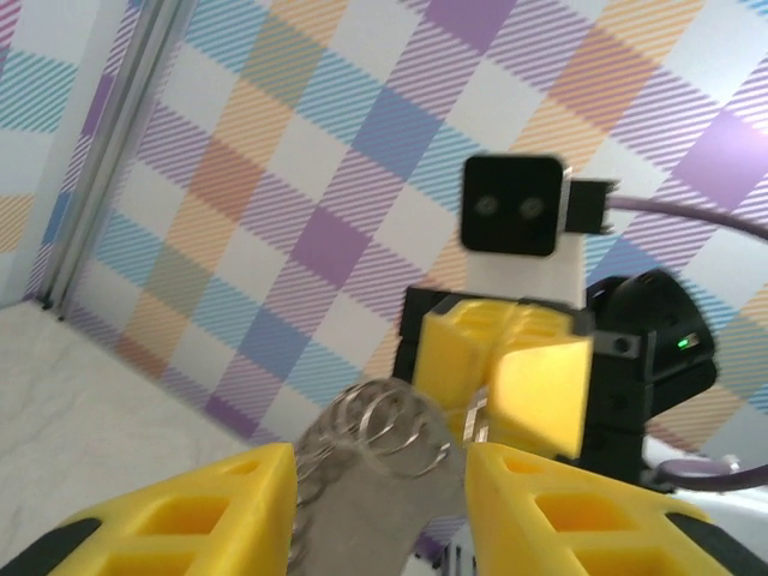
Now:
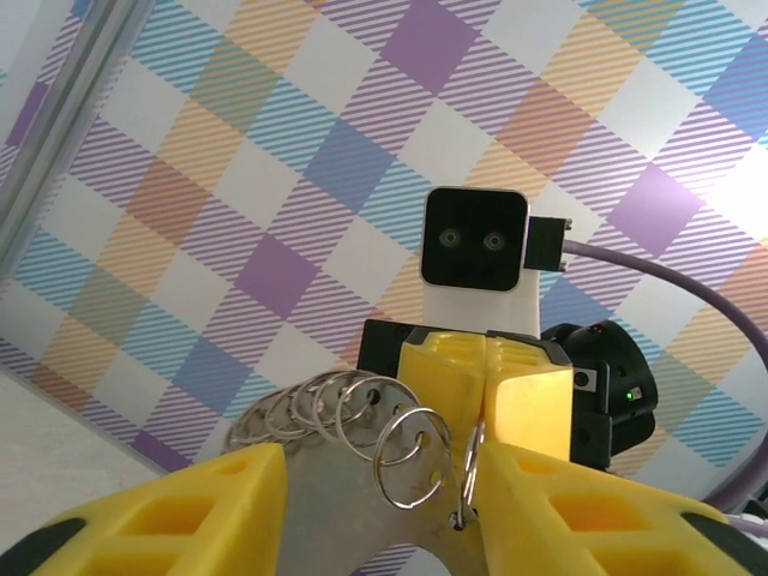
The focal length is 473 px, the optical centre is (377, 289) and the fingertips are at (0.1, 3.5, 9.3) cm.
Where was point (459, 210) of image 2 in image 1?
[494, 178]
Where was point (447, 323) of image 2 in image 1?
[487, 289]
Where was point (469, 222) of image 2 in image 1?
[506, 189]
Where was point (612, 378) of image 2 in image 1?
[661, 331]
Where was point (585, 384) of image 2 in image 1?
[626, 350]
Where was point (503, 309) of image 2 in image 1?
[543, 273]
